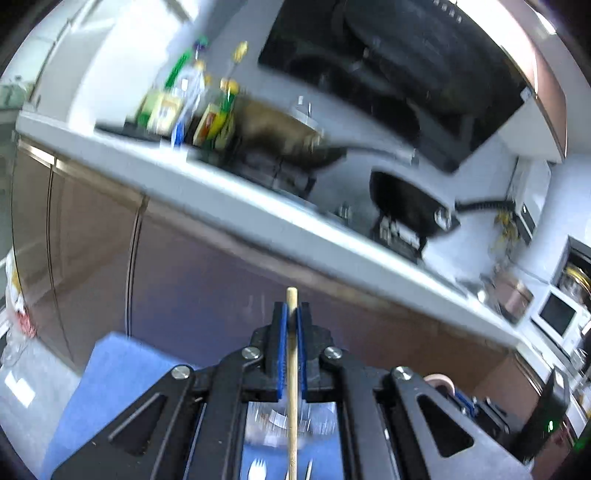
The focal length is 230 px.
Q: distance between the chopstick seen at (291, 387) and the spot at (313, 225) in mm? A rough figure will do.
199

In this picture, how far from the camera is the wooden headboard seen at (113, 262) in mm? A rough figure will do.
No wooden headboard in view.

